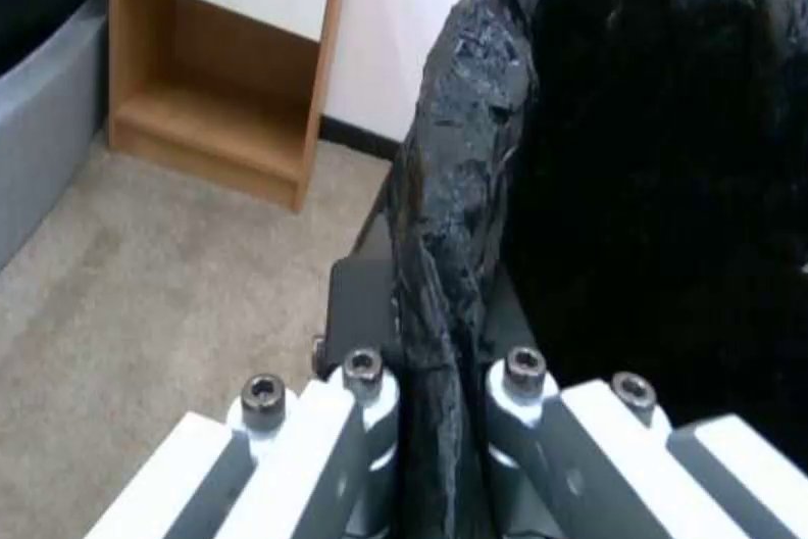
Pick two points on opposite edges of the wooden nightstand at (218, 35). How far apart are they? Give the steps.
Actual span ≈ 40.7 cm
Edges: (110, 18), (332, 54)
Span in the image = √((332 − 110)² + (54 − 18)²) = 225 px
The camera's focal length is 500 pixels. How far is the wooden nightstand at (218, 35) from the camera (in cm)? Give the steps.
Distance from the camera = focal length × actual span / span in the image = 500 × 40.7 / 225 = 90.4 cm
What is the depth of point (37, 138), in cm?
76.2
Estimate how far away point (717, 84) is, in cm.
17.2
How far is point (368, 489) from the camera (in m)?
0.088
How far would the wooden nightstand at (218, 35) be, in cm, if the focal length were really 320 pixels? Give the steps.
Distance from the camera = focal length × actual span / span in the image = 320 × 40.7 / 225 = 57.9 cm
